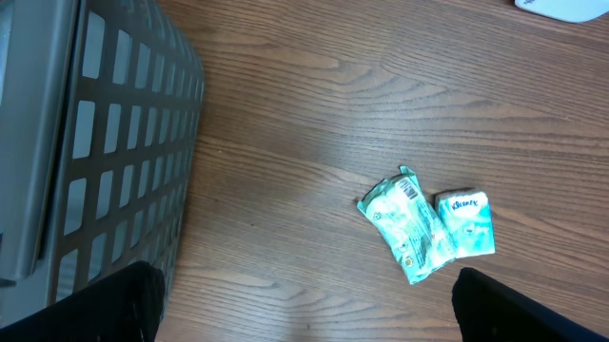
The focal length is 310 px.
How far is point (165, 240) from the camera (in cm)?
29.9
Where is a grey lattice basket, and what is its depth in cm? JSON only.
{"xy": [134, 86], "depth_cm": 17.3}
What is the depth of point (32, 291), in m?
0.11
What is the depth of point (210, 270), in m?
0.40
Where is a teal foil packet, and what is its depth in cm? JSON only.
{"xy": [394, 205], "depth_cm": 35.7}
